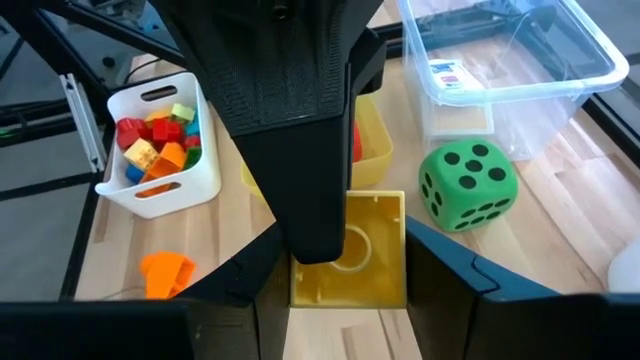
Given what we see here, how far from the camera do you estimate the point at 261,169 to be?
0.268 ft

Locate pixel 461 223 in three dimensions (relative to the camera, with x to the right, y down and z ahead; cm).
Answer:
(15.8, 4.9, 36.0)

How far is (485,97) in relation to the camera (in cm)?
30.8

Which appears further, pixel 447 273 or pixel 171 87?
pixel 171 87

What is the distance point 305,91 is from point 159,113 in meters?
0.52

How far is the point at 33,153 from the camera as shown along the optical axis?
1.81 m

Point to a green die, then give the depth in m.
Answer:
(467, 185), 0.332 m

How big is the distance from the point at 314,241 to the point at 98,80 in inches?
22.80

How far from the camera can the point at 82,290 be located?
15.99 inches

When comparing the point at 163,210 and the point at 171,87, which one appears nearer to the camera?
the point at 163,210

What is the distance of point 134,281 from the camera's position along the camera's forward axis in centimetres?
40.4

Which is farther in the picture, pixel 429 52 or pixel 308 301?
pixel 429 52

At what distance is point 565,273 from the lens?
13.63 inches

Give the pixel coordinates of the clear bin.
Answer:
[520, 60]

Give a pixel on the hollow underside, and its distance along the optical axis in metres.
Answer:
[349,249], 0.087 metres

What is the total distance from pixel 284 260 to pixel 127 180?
0.46m

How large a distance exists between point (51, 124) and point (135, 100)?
0.663 ft

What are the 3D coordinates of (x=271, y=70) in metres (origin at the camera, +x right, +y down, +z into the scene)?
(-0.011, -0.025, 0.076)

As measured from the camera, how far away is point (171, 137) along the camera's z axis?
18.53 inches

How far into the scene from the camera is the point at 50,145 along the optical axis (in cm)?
183.3
